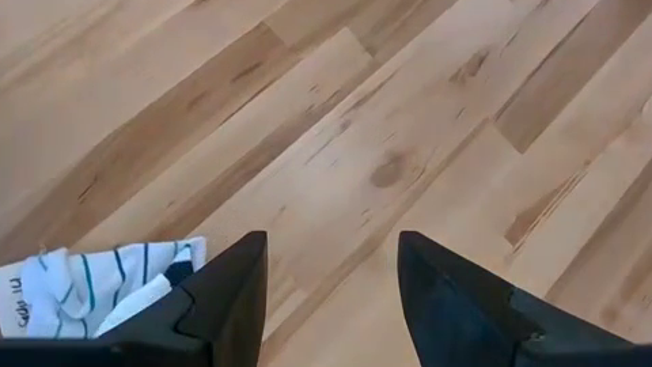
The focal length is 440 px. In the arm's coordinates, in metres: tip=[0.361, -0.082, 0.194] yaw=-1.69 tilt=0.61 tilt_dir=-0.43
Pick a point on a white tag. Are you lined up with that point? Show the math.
White tag: at (3, 279)
Where the gripper would land if it went straight down: (252, 270)
Offset right in the picture ≈ -0.153 m
Offset up in the picture ≈ -0.005 m
Picture right, in the arm's axes = (cos(yaw), sin(yaw)) = (cos(-1.69), sin(-1.69)) = (-0.119, -0.993)
Picture up, in the arm's axes = (-sin(yaw), cos(yaw)) = (0.993, -0.119)
Move = offset right × picture right + offset up × picture up = -0.153 × (-0.119, -0.993) + (-0.005) × (0.993, -0.119) = (0.013, 0.153) m
Goal = tip + move = (0.361, -0.082) + (0.013, 0.153) = (0.374, 0.071) m
Distance to move = √(0.013² + 0.153²) = 0.154 m
Lined up (within 0.02 m)? 0.154 ≥ 0.02, so no
